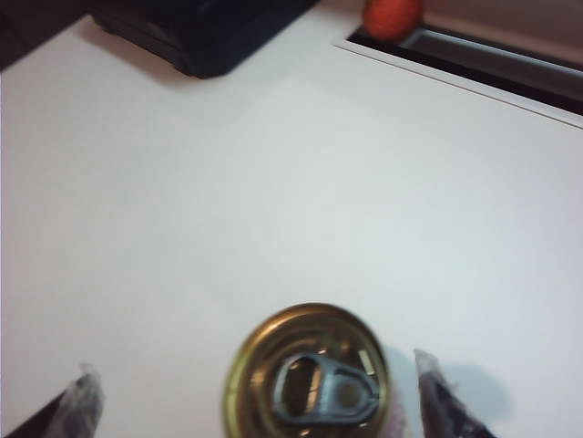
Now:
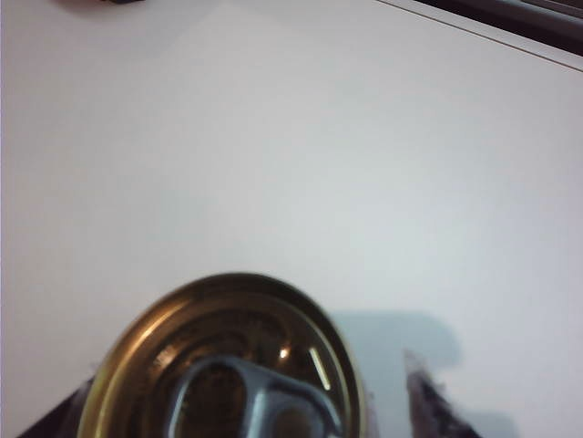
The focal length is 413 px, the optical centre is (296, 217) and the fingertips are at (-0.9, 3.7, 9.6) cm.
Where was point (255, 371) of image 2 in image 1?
[327, 362]
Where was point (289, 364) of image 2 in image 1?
[347, 359]
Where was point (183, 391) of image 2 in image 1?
[284, 372]
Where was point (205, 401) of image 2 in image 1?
[297, 378]
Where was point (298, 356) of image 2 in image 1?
[352, 355]
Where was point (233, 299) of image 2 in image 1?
[316, 318]
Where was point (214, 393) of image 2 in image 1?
[302, 374]
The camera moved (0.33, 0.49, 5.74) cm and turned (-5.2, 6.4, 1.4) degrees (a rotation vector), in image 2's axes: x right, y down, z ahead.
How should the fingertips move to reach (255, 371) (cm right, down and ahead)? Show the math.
Same point in image 1: (327, 362)
Lens distortion: small
Corrected for the turn = (327, 362) rotated by (5.2, -6.4, -1.4) degrees = (284, 321)
Shift in y = 321 − 371 = -50 px
Pixels from centre = 321 − 217 = 104 px
Depth = (focal length × move down − pixels from centre × move ahead) ÷ shift = (413 × 0.49 − 104 × 5.74) ÷ (-50) = (202.37 − 596.96) ÷ (-50) = -394.59 ÷ (-50) = 7.9 cm
Right of the camera = (x − centre x) × depth ÷ focal length = (255 − 296) × 7.9 ÷ 413 = -0.8 cm
Down from the camera = (y − centre y) × depth ÷ focal length = (371 − 217) × 7.9 ÷ 413 = 2.9 cm
Offset = (right, down, depth) − fingertips = (-0.8, 2.9, 7.9) − (-0.9, 3.7, 9.6) = (0.1, -0.8, -1.7) cm
Is that point where the fingertips would close? maybe
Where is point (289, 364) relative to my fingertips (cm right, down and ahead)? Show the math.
Same point in image 1: (347, 359)
Lens distortion: small
Corrected for the turn = (347, 359) rotated by (5.2, -6.4, -1.4) degrees = (303, 317)
Shift in y = 317 − 364 = -47 px
Pixels from centre = 317 − 217 = 100 px
Depth = (focal length × move down − pixels from centre × move ahead) ÷ shift = (413 × 0.49 − 100 × 5.74) ÷ (-47) = (202.37 − 574) ÷ (-47) = -371.63 ÷ (-47) = 7.9 cm
Right of the camera = (x − centre x) × depth ÷ focal length = (289 − 296) × 7.9 ÷ 413 = -0.1 cm
Down from the camera = (y − centre y) × depth ÷ focal length = (364 − 217) × 7.9 ÷ 413 = 2.8 cm
Offset = (right, down, depth) − fingertips = (-0.1, 2.8, 7.9) − (-0.9, 3.7, 9.6) = (0.8, -0.9, -1.7) cm
Is that point where the fingertips would close? maybe
